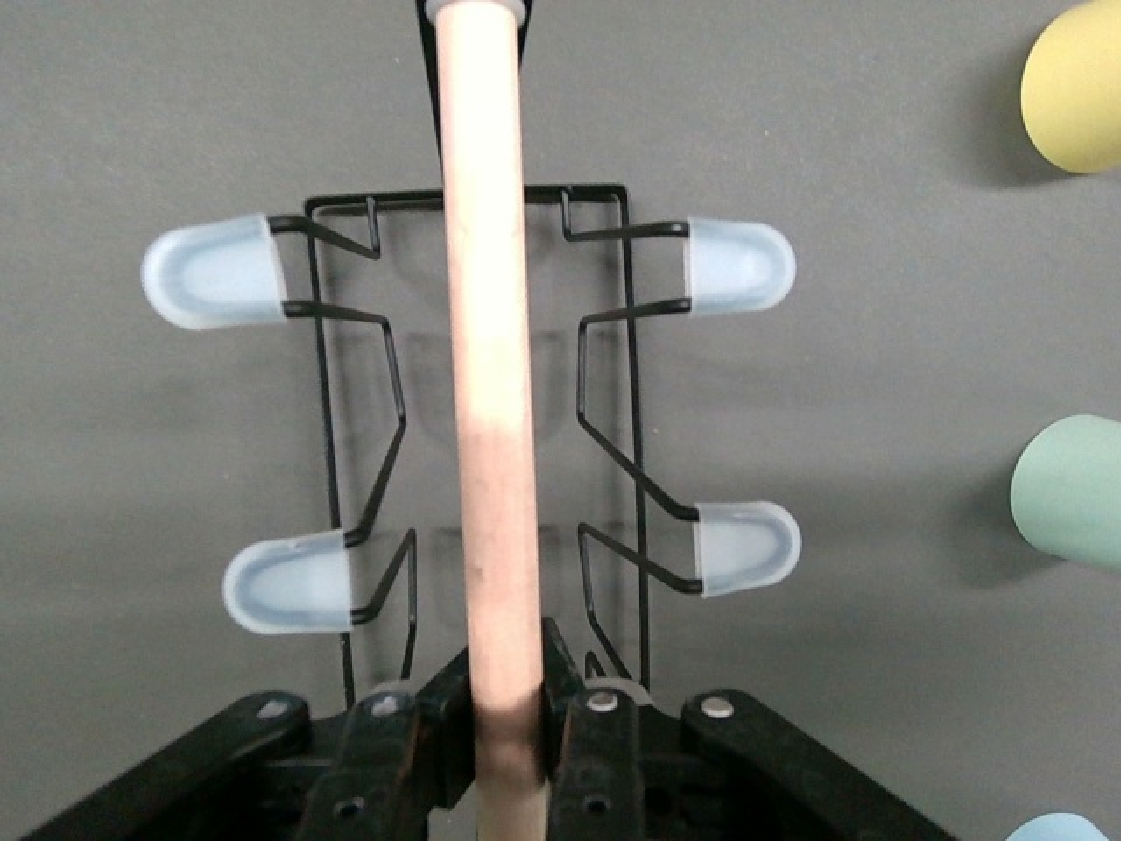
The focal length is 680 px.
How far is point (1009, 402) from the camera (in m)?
0.347
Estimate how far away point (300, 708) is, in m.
0.116
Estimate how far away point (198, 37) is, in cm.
26.8
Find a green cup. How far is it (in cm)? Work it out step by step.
Location: (1069, 472)
Edges: (1065, 419), (1065, 558)
Size in pixels = 558 − 419 = 139 px
Real size ≈ 7.1 cm
Depth = focal length × real size ÷ size in pixels = 680 × 7.1 ÷ 139 = 34.7 cm
